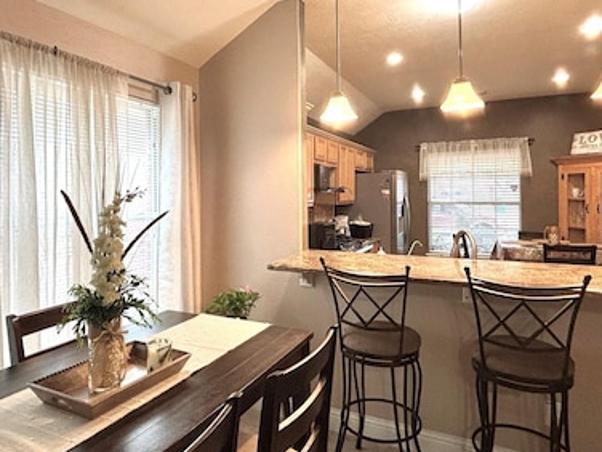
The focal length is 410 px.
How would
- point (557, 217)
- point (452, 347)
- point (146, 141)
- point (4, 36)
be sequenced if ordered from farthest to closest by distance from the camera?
point (557, 217), point (146, 141), point (452, 347), point (4, 36)

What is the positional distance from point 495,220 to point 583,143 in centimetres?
141

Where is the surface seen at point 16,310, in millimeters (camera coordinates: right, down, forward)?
(-1438, 415, 2040)

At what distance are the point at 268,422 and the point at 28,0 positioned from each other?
7.82 ft

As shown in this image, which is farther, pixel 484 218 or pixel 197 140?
pixel 484 218

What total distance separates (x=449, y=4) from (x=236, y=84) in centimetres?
165

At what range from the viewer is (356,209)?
18.5 ft

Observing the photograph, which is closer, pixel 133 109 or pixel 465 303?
pixel 465 303

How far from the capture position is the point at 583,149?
5194 millimetres

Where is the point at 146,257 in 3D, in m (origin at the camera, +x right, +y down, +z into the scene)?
(-1.12, 0.21, 2.93)

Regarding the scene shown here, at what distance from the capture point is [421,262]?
2.55m

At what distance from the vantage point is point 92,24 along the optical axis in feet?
7.81

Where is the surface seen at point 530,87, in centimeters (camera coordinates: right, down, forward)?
(285, -176, 522)

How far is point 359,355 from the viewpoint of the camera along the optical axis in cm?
207

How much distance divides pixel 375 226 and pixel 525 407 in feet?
11.0

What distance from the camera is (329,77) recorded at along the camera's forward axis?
4.35m

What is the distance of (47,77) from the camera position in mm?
2096

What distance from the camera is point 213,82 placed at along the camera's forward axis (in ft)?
10.4

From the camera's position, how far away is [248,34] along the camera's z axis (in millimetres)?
2998

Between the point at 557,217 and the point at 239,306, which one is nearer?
the point at 239,306

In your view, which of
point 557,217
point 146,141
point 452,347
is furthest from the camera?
point 557,217

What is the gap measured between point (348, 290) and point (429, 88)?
362cm

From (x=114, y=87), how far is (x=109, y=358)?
6.02 feet
